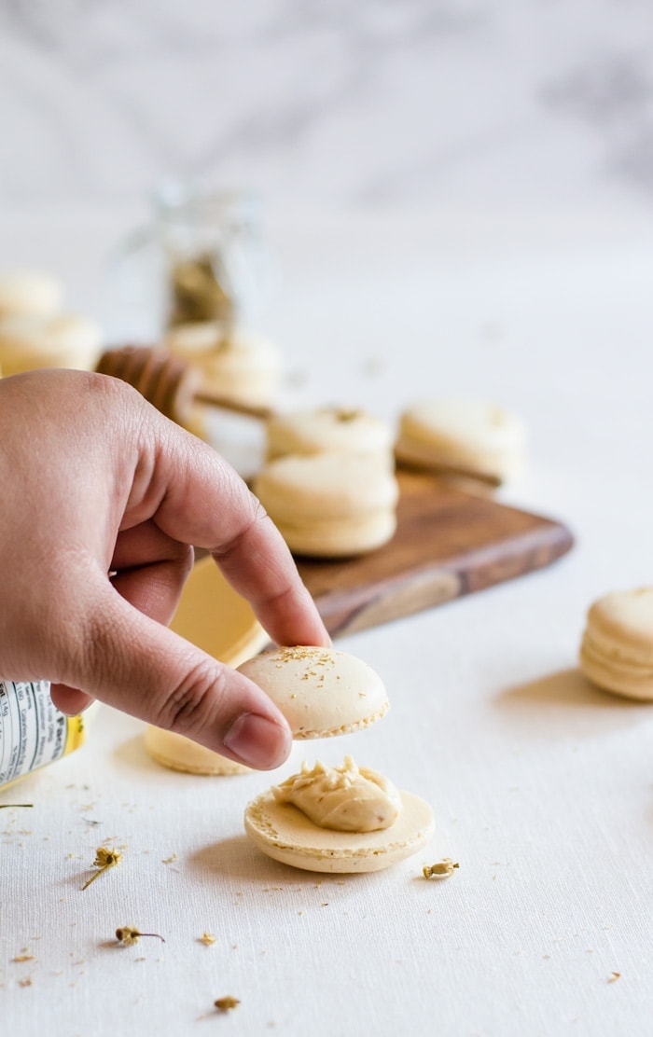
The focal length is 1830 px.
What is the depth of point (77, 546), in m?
0.387
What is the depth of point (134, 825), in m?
0.451
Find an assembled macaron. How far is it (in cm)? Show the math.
Pixel: (329, 502)
Edges: (252, 488), (395, 516)
Size in pixels = √((395 - 252)² + (516 - 488)²) = 146 px
Physical size ≈ 4.5 cm
Distance = focal length · physical size / size in pixels = 1830 · 4.5 / 146 = 56.4 cm
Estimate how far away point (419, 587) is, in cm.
56.5
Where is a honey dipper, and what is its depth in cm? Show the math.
Pixel: (166, 380)
Edges: (102, 353), (264, 418)
Size in pixels = √((264 - 102)² + (418 - 353)²) = 175 px
Physical size ≈ 5.9 cm
Distance = focal length · physical size / size in pixels = 1830 · 5.9 / 175 = 61.7 cm
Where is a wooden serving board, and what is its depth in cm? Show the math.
Pixel: (432, 555)
Edges: (313, 596), (559, 521)
Size in pixels = √((559 - 313)² + (596 - 521)²) = 257 px
Physical size ≈ 8.1 cm
Distance = focal length · physical size / size in pixels = 1830 · 8.1 / 257 = 57.7 cm
